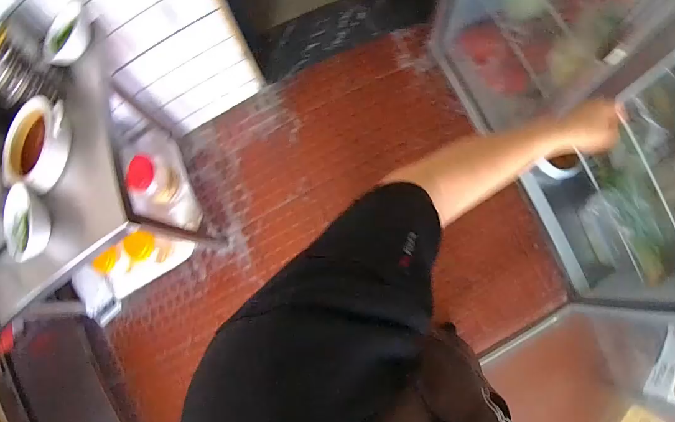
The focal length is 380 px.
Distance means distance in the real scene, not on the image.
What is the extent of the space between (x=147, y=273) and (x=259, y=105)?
0.801 meters

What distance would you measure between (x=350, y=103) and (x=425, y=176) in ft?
3.978

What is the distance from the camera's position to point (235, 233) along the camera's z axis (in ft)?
4.857

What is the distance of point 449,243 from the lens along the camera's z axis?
1341 mm

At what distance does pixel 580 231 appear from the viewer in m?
1.171

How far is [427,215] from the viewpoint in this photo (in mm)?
326

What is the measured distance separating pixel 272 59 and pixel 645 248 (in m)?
1.587

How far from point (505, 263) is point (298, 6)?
1436mm

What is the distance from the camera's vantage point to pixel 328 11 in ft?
5.088

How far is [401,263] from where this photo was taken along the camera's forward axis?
10.36 inches

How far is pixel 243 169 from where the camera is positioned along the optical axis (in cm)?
149.8

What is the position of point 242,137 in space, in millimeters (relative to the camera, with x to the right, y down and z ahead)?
(-396, -292, 1522)

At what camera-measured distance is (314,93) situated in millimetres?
1522

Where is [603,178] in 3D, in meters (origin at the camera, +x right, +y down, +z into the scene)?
(0.728, -0.085, 0.871)

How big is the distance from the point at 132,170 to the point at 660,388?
5.860 feet

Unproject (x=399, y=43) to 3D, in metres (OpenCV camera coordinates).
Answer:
(0.233, -0.694, 1.470)

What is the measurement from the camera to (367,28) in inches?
59.09
